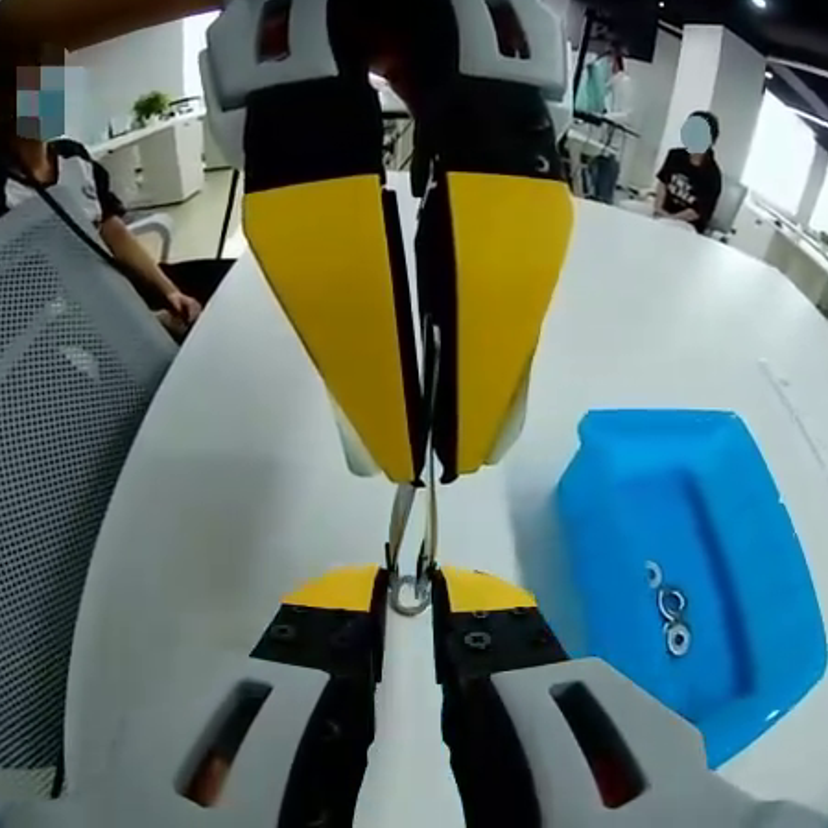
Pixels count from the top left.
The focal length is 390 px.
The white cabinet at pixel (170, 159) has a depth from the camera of 218.0 centimeters.
